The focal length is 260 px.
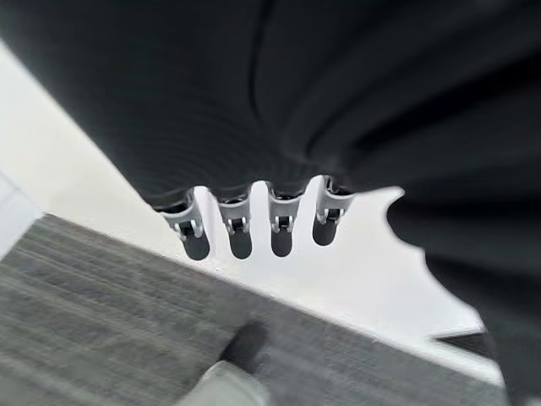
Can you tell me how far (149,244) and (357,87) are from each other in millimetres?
577

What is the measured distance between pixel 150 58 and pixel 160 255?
1.828 feet

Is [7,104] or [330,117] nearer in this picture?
[330,117]

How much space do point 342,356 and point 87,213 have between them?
597 mm

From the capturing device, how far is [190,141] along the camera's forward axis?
73mm

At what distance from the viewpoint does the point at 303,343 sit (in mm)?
532

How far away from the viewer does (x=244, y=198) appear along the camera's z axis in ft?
0.45

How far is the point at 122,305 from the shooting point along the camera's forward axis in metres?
0.50

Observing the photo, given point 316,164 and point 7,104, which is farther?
point 7,104

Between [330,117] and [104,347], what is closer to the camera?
[330,117]

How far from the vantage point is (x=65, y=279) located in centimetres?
49.9

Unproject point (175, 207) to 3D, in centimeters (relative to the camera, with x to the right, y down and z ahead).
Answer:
(-4.6, -0.5, 11.8)

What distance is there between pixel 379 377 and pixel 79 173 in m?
0.67

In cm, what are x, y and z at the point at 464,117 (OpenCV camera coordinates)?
(3.1, -1.7, 4.5)

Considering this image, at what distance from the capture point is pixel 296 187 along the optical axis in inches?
4.53

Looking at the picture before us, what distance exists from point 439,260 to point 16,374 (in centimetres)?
63.4

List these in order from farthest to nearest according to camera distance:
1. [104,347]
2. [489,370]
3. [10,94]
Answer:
[489,370]
[104,347]
[10,94]

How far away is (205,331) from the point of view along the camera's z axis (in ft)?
1.64

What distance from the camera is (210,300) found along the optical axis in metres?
0.53

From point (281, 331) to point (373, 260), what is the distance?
297 mm

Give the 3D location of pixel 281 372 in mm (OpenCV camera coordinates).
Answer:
(4, 288, 504)

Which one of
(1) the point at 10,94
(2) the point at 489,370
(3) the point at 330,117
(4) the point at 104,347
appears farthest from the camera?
(2) the point at 489,370

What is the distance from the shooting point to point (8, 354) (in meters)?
0.43
